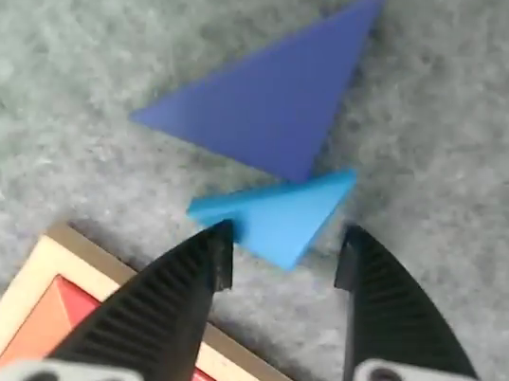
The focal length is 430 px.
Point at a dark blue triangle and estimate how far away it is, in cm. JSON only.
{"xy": [274, 98], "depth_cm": 10.9}
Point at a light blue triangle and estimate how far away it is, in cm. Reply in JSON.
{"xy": [279, 211], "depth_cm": 12.0}
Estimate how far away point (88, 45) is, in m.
0.11
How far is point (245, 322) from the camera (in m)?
0.14
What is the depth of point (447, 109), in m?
0.11
